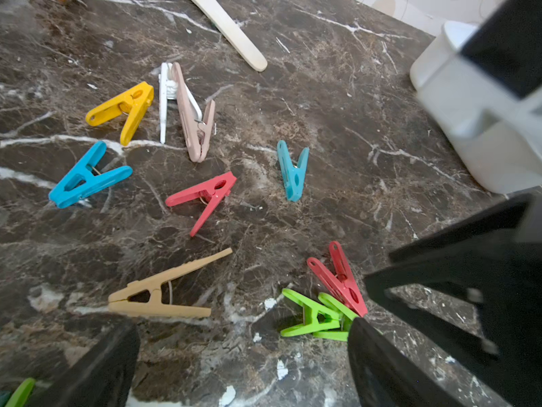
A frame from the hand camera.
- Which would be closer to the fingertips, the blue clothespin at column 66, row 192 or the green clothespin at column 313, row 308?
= green clothespin
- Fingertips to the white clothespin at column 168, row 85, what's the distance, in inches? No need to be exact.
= 7
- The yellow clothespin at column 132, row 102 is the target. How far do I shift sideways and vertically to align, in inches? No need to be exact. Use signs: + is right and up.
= [-3, 3]
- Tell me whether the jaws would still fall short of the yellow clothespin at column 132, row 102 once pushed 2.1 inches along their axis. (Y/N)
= Y
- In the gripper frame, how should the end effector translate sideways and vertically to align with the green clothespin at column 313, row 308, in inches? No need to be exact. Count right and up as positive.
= [2, -2]
